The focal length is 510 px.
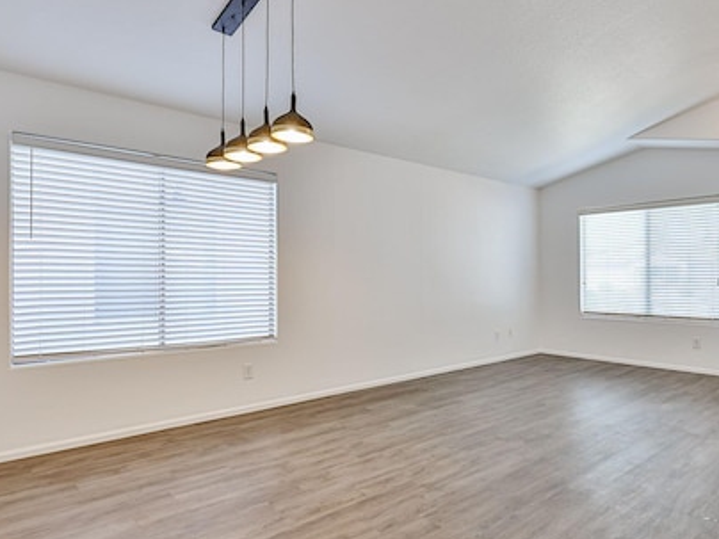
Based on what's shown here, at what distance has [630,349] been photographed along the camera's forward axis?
20.1ft

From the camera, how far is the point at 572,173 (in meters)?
6.75

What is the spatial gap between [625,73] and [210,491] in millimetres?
4307

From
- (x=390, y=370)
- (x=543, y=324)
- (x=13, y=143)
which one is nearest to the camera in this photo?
(x=13, y=143)

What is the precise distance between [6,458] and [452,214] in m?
4.67

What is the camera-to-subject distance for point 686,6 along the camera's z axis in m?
3.19

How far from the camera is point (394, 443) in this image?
144 inches

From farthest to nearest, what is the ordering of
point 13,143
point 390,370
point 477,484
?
point 390,370 > point 13,143 > point 477,484

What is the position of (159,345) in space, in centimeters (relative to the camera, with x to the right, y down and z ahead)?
(-151, 60, 425)

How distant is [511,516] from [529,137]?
4009 millimetres

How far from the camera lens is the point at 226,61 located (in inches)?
142

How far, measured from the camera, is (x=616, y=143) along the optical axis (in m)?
5.63

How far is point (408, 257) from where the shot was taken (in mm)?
5799

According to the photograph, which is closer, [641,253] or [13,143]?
[13,143]

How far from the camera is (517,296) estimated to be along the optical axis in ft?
23.0

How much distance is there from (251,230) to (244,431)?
1713 mm

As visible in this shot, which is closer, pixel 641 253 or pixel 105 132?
pixel 105 132

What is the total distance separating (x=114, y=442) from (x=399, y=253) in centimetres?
314

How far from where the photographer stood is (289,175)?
192 inches

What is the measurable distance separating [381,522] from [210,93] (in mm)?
3208

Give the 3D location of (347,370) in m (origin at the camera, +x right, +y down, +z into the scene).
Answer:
(-0.08, 1.03, 5.28)

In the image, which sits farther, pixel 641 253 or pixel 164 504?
pixel 641 253

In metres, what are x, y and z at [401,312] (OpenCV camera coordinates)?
(0.50, 0.48, 5.74)
